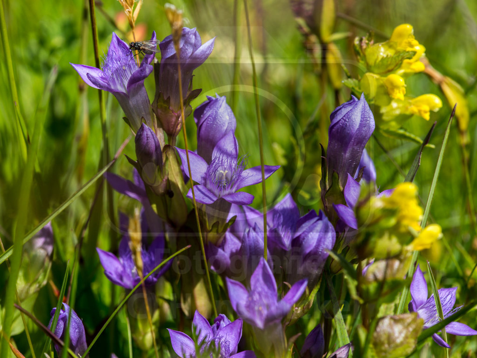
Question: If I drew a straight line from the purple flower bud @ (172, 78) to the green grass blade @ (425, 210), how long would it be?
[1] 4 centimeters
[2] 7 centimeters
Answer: 2

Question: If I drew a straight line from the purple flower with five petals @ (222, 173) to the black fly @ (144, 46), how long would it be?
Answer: 4 centimeters.

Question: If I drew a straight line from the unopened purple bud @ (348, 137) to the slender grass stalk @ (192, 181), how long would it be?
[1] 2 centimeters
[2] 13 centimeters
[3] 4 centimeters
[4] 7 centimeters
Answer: 3

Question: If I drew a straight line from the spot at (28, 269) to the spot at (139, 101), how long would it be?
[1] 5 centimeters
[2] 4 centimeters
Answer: 1

